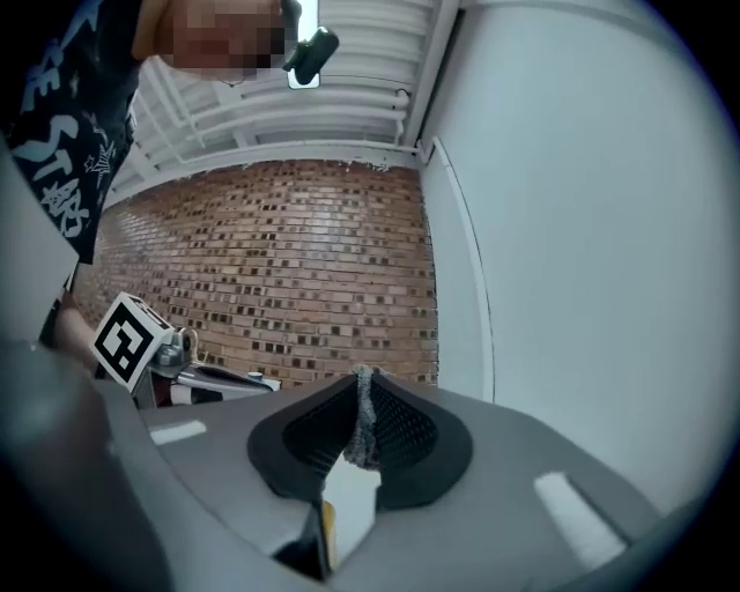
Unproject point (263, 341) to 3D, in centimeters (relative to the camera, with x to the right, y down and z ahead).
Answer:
(-53.3, 26.3, 78.9)

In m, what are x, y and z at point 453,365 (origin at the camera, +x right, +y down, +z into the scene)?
(0.383, 0.339, 0.696)

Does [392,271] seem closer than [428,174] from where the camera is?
Yes

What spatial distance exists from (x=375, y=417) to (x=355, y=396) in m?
0.02

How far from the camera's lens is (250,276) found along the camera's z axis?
2.848ft

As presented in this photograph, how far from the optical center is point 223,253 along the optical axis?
2.906 feet

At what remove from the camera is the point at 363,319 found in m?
0.87

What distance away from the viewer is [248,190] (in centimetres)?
102.8

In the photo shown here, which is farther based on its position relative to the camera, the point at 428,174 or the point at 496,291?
the point at 428,174

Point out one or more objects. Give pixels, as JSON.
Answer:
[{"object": "white slatted ceiling", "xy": [347, 103]}]

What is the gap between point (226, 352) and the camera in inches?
29.40

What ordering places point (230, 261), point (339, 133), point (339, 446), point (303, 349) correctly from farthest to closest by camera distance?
point (339, 133) → point (230, 261) → point (303, 349) → point (339, 446)

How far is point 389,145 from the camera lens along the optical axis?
1.08 m

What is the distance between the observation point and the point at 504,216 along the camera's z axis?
460mm

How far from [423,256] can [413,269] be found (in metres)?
0.12

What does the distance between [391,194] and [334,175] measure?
440mm

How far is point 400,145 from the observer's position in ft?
3.62

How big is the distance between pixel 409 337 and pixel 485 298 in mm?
434
